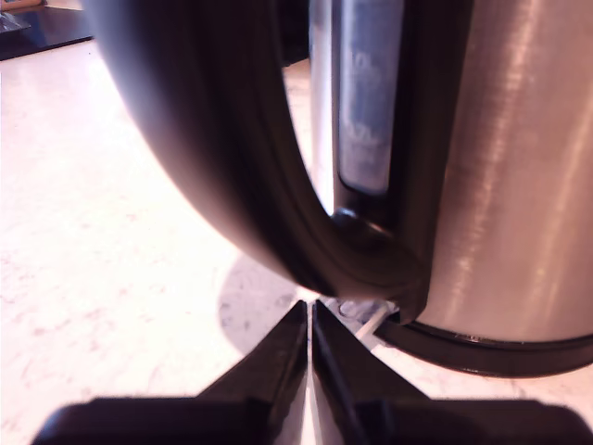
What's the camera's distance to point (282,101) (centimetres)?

7.0

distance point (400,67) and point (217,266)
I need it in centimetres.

15.6

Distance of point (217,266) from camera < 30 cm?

Yes

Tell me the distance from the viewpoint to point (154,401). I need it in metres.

0.057

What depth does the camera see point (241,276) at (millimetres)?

219

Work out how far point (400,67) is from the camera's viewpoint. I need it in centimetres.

10.1

